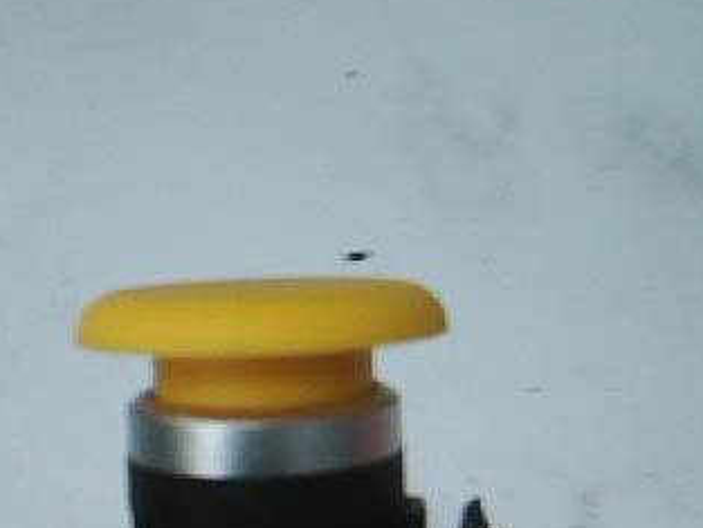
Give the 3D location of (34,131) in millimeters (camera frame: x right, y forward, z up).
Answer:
(-99, 344, 42)

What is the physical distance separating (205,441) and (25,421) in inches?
8.85

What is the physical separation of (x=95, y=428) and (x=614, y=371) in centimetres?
14.1

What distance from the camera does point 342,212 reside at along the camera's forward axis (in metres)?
0.32

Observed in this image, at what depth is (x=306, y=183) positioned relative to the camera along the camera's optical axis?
1.071 feet

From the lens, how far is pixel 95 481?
297 millimetres

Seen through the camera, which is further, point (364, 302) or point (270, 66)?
point (270, 66)

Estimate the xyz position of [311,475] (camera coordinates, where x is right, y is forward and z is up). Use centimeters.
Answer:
(-0.4, 9.8, -1.9)

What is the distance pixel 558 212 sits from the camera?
31.5 centimetres

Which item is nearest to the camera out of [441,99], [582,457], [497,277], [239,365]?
[239,365]

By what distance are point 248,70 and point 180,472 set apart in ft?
0.84

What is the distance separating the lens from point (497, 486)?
0.29 m

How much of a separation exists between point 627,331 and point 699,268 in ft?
0.09

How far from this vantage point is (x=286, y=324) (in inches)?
3.83

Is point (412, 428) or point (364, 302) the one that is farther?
point (412, 428)

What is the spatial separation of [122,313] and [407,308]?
0.03 metres

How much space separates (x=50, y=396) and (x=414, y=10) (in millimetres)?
159

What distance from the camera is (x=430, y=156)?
0.33m

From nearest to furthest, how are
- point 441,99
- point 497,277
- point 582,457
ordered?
point 582,457 → point 497,277 → point 441,99

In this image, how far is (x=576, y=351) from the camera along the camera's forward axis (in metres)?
0.30

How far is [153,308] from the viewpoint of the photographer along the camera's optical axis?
4.04 inches

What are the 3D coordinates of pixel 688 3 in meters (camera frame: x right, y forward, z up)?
(0.096, 0.336, 0.074)

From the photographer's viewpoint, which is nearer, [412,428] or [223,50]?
[412,428]
